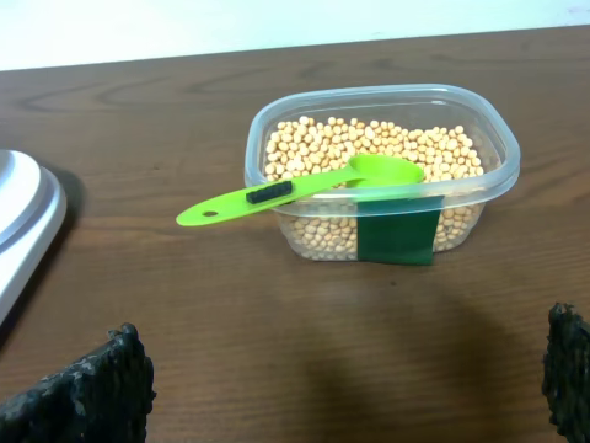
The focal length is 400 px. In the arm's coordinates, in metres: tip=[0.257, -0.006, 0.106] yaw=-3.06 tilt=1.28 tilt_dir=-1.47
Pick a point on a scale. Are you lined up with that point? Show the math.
Scale: at (5, 217)
Where the gripper would land if lowered straight down: below the image
Offset right in the image ≈ -0.224 m
Offset up in the image ≈ 0.146 m
Image right, in the arm's axes = (cos(yaw), sin(yaw)) = (cos(-3.06), sin(-3.06)) = (-0.997, -0.082)
Image up, in the arm's axes = (-sin(yaw), cos(yaw)) = (0.082, -0.997)
Move = offset right × image right + offset up × image up = -0.224 × (-0.997, -0.082) + 0.146 × (0.082, -0.997) = (0.235, -0.127) m
Target = tip + move = (0.257, -0.006) + (0.235, -0.127) = (0.492, -0.133) m
Length of the move = √(0.235² + (-0.127)²) = 0.267 m
Lined up (within 0.02 m)? 0.267 ≥ 0.02, so no
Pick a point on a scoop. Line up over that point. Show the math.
Scoop: at (371, 170)
Where the gripper would land if lowered straight down: below the image
Offset right in the image ≈ 0.017 m
Offset up in the image ≈ 0.149 m
Image right, in the arm's axes = (cos(yaw), sin(yaw)) = (cos(-3.06), sin(-3.06)) = (-0.997, -0.082)
Image up, in the arm's axes = (-sin(yaw), cos(yaw)) = (0.082, -0.997)
Move = offset right × image right + offset up × image up = 0.017 × (-0.997, -0.082) + 0.149 × (0.082, -0.997) = (-0.005, -0.150) m
Target = tip + move = (0.257, -0.006) + (-0.005, -0.150) = (0.252, -0.156) m
Length of the move = √((-0.005)² + (-0.150)²) = 0.150 m
Lined up before the move (within 0.02 m)? 0.150 ≥ 0.02, so no
